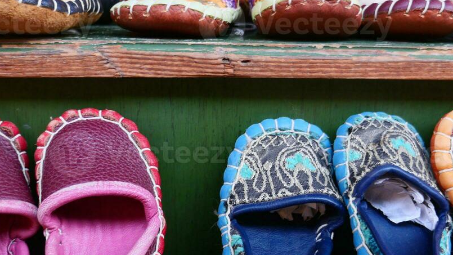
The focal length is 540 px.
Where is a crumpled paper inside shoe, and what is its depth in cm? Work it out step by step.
Pixel: (402, 202)
Edge pixels: (369, 187), (438, 219)
Size in pixels = √((438 − 369)² + (219 − 187)²) = 76 px
Real size ≈ 5.6 cm
Distance = focal length × real size ÷ size in pixels = 540 × 5.6 ÷ 76 = 39.8 cm
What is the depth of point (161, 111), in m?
0.415
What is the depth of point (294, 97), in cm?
42.9
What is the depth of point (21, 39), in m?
0.382
